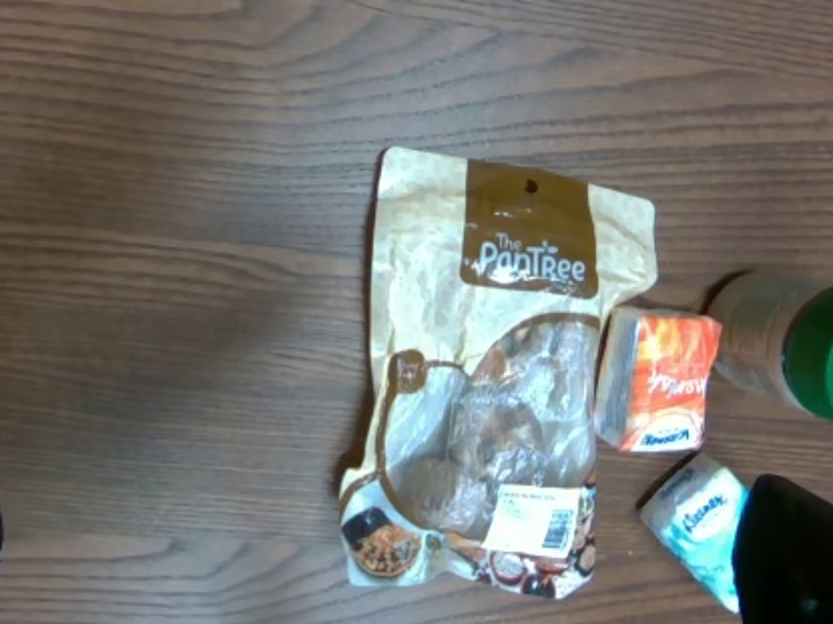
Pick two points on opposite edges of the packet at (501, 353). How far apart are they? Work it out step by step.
Real span ≈ 21.4 cm
Opposite edges: (473, 579), (524, 169)
Span in the image = √((524 - 473)² + (579 - 169)²) = 413 px
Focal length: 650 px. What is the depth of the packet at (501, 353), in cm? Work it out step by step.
Distance = focal length · real span / span in the image = 650 · 21.4 / 413 = 33.7 cm
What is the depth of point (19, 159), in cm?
31.3
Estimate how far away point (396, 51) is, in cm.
32.7
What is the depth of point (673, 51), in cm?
34.4
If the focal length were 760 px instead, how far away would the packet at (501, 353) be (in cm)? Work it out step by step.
Distance = focal length · real span / span in the image = 760 · 21.4 / 413 = 39.4 cm
